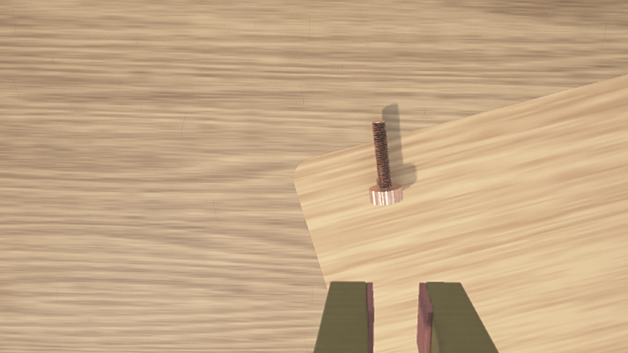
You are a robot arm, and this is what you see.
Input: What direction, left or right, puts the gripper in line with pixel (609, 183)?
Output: right
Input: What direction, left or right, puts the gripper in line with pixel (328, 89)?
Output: left
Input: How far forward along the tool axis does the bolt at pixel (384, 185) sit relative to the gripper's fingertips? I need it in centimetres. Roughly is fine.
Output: 15 cm
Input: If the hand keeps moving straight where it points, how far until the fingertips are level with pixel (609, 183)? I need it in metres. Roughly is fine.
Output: 0.16 m
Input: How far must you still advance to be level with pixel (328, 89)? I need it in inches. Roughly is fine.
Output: 6 in
